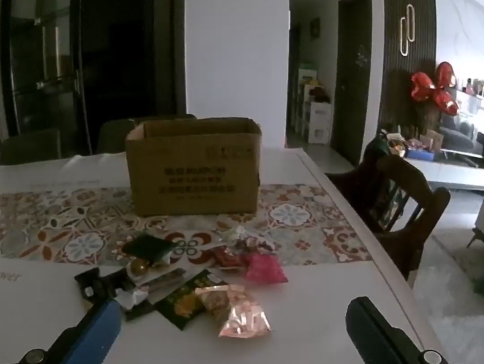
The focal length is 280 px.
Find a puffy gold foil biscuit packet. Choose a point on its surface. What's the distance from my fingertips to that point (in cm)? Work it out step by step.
Where the fingertips would meet: at (236, 292), depth ≈ 12.9 cm
Puffy gold foil biscuit packet: at (233, 308), depth ≈ 26.6 cm
Forward = object depth - fingertip depth = 26.6 - 12.9 = 13.7 cm
Right of the fingertips ≈ -0.2 cm
Down from the fingertips ≈ 5.6 cm
Straight-line distance = √(forward² + right² + down²) = √(13.7² + (-0.2)² + 5.6²) = 14.8 cm
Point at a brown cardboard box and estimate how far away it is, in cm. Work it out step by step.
Position in the image: (186, 167)
Edges: (128, 168), (258, 164)
Apparent span = √((258 - 128)² + (168 - 164)²) = 130 px
True span ≈ 22.3 cm
Depth = focal length · true span / apparent span = 280 · 22.3 / 130 = 48.0 cm
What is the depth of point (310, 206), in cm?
53.3
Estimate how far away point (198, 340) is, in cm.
27.3
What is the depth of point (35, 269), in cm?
35.1
